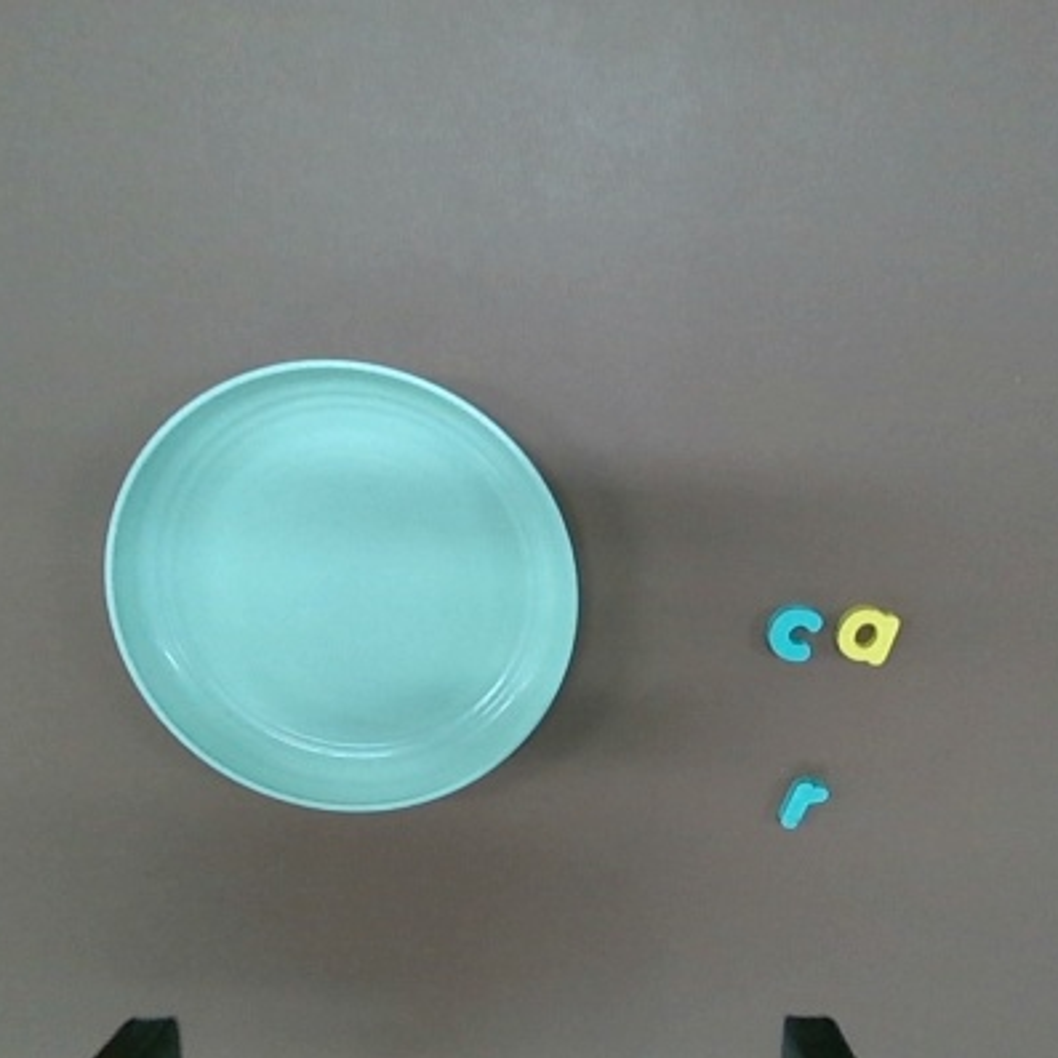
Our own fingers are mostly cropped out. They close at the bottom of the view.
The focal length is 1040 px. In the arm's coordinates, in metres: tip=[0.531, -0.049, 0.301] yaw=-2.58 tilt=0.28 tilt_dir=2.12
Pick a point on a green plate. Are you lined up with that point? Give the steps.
Green plate: pixel (342, 571)
Going straight down, the gripper lands at: (524, 545)
Gap right in the picture ≈ -0.079 m
Gap up in the picture ≈ -0.012 m
Picture right, in the arm's axes = (cos(yaw), sin(yaw)) = (cos(-2.58), sin(-2.58)) = (-0.846, -0.533)
Picture up, in the arm's axes = (-sin(yaw), cos(yaw)) = (0.533, -0.846)
Move = gap right × picture right + gap up × picture up = -0.079 × (-0.846, -0.533) + (-0.012) × (0.533, -0.846) = (0.060, 0.052) m
Target = tip + move = (0.531, -0.049) + (0.060, 0.052) = (0.591, 0.003) m
Length of the move = √(0.060² + 0.052²) = 0.079 m
Lined up (within 0.02 m)? 0.079 ≥ 0.02, so no
